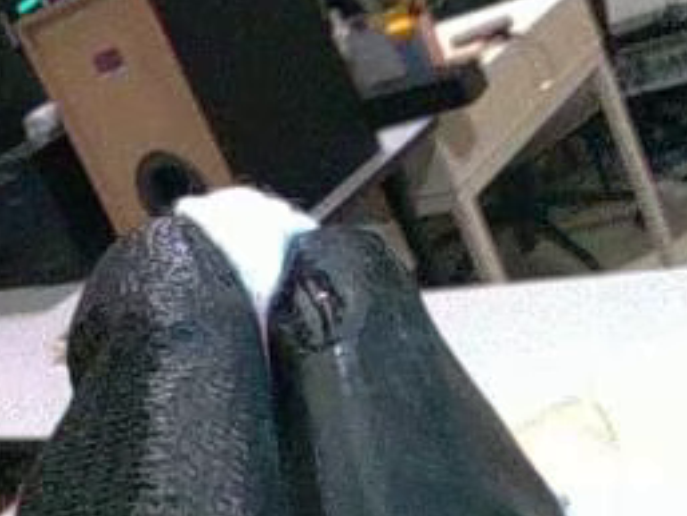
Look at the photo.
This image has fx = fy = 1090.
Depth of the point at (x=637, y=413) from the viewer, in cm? 57.7cm
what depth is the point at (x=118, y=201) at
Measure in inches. 50.1in
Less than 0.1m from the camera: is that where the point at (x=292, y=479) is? Yes
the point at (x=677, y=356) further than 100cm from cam No
